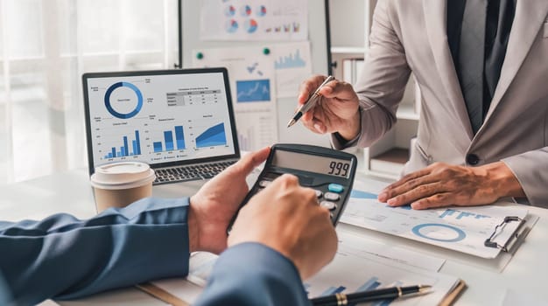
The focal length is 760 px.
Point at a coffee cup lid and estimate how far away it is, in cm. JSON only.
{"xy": [122, 175], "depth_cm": 112.8}
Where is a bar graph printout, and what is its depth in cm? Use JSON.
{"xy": [435, 223], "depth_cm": 111.5}
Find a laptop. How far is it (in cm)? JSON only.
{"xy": [161, 121], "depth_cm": 139.4}
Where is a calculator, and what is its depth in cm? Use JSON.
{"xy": [311, 174], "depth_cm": 107.7}
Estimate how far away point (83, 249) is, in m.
0.949
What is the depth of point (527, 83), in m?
1.388
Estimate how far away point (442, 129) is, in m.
1.537
